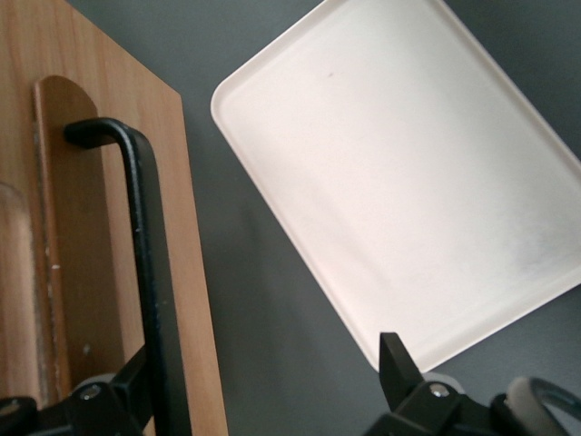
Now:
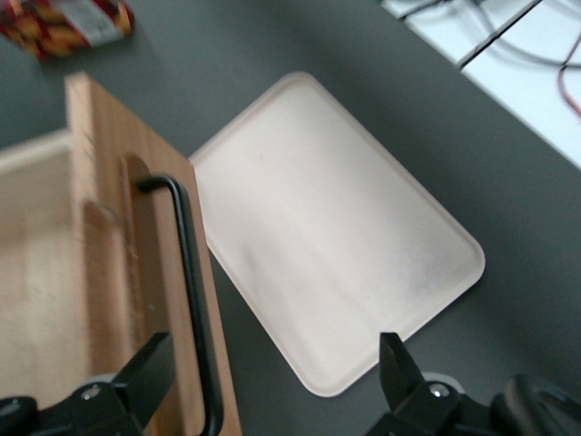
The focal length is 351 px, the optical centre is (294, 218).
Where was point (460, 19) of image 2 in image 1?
out of view
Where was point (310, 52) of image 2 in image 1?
out of view
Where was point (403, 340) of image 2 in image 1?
[501, 324]
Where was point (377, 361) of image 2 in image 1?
[463, 345]
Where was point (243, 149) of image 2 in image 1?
[308, 61]
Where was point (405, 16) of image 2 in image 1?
out of view
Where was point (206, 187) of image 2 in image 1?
[255, 109]
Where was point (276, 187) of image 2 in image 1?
[350, 116]
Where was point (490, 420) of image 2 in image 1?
on the gripper
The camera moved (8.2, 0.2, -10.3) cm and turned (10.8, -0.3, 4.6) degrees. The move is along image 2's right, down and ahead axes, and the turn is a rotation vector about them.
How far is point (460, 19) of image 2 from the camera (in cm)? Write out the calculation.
Same point in image 1: out of view, so can't triangulate
Depth by eye ≈ 49.0 cm
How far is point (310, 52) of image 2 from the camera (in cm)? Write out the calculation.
Same point in image 1: out of view, so can't triangulate
Depth by eye ≈ 53.4 cm
